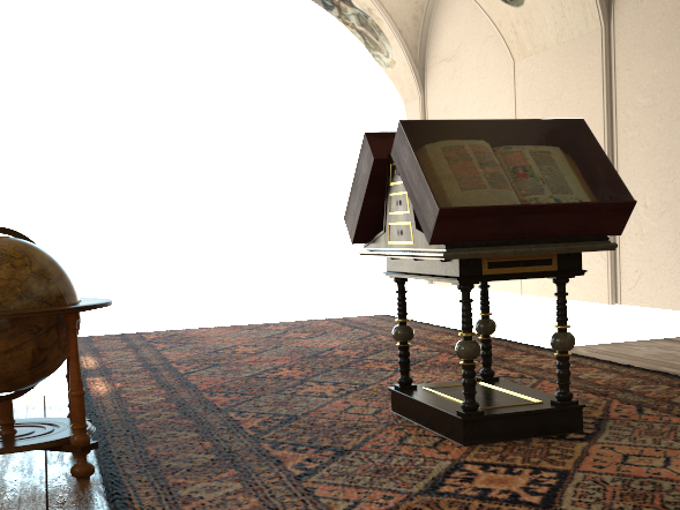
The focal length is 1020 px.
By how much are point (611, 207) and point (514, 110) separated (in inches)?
506

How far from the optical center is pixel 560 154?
6.17 metres

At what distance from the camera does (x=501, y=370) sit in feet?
29.3

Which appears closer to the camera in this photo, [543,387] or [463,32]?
[543,387]

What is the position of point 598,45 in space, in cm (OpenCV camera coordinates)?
(394, -318, 1559)

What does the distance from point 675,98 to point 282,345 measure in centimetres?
645

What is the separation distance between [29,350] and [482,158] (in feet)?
9.11

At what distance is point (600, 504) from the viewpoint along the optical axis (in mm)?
4584

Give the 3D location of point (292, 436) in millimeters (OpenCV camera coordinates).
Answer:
(-303, 1167, 6538)

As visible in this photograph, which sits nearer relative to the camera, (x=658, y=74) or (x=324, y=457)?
(x=324, y=457)

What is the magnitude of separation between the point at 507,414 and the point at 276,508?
1773mm

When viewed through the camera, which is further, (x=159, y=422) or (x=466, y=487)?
(x=159, y=422)

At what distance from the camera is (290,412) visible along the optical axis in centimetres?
743

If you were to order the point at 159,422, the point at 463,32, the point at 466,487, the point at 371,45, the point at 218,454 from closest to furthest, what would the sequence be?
the point at 466,487, the point at 218,454, the point at 159,422, the point at 463,32, the point at 371,45

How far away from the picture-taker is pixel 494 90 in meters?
19.5

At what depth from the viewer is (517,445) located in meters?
5.90

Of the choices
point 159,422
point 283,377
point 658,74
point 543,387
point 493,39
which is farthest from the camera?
point 493,39

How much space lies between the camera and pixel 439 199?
5672 mm

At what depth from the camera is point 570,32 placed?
16333 mm

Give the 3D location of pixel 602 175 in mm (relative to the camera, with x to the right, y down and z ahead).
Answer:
(1567, -472, 6077)

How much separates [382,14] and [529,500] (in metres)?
18.4

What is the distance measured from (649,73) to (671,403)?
8.56 meters

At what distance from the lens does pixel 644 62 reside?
14558 millimetres
